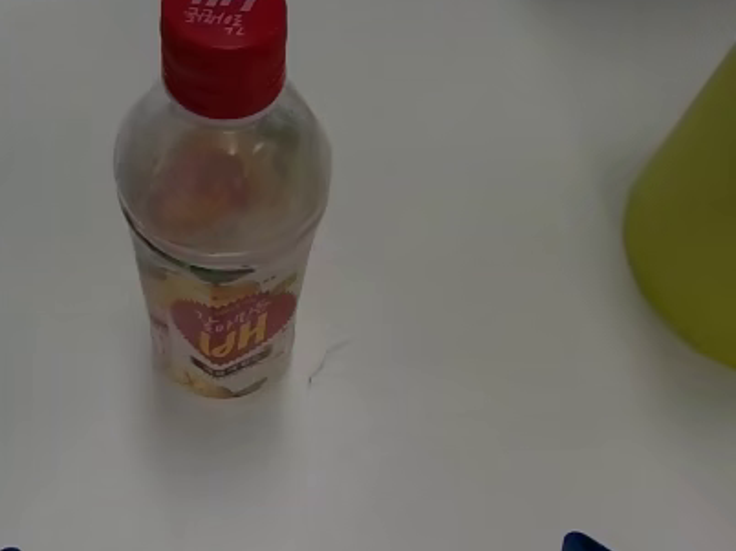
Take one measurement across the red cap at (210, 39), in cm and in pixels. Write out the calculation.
True span ~ 2.8 cm
Edges: (162, 39), (284, 39)
Span in the image = 284 - 162 = 122 px
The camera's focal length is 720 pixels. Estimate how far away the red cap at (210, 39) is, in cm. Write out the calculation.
Distance = focal length * true span / span in the image = 720 * 2.8 / 122 = 16.5 cm
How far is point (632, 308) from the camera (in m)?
0.39
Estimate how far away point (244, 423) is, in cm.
34.4
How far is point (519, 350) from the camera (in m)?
0.37
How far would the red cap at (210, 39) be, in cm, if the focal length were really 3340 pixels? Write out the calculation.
Distance = focal length * true span / span in the image = 3340 * 2.8 / 122 = 76.7 cm
